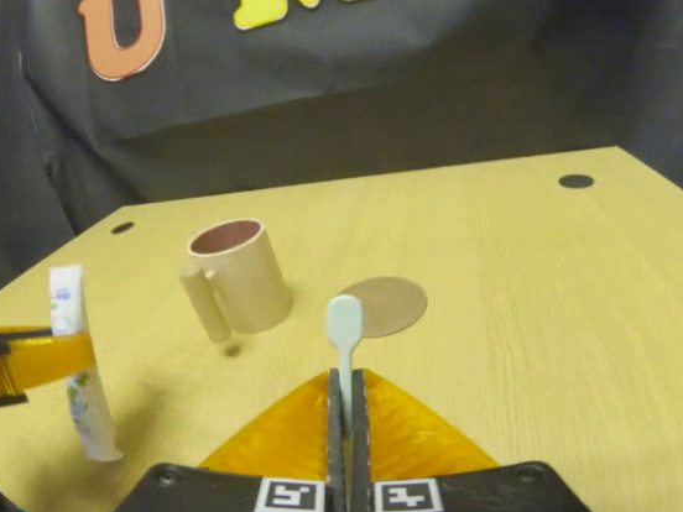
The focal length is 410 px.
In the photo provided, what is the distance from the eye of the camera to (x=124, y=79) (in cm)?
71.4

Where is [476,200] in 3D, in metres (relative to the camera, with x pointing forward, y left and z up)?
(0.497, -0.180, 0.079)

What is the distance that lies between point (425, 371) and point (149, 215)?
0.72 meters

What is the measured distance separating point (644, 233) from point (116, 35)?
1.06 m

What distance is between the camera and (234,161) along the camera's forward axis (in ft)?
2.42

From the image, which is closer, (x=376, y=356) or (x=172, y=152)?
(x=376, y=356)

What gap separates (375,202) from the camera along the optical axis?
579 millimetres

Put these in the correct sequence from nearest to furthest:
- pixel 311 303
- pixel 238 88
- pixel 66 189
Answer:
1. pixel 311 303
2. pixel 238 88
3. pixel 66 189

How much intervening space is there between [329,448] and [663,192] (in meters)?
0.52

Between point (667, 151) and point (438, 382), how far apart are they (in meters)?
0.63

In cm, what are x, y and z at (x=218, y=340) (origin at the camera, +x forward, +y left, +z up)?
(30.5, 9.9, -8.1)

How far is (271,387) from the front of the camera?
284 mm

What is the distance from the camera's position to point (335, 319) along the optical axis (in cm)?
15.0

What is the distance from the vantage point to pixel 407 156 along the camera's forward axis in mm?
648

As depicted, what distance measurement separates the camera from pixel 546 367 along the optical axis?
236 mm

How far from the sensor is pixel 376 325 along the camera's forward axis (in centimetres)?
32.6

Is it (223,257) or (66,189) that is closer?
(223,257)

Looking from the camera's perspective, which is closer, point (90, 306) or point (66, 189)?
point (90, 306)

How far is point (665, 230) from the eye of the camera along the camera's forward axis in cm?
31.7

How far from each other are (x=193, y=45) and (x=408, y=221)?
22.54 inches

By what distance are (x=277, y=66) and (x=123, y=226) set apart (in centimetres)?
50.2

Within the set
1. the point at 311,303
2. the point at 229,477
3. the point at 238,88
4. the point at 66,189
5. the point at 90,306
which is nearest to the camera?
the point at 229,477

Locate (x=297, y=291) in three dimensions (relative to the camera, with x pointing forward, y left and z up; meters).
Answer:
(0.407, 0.045, -0.042)
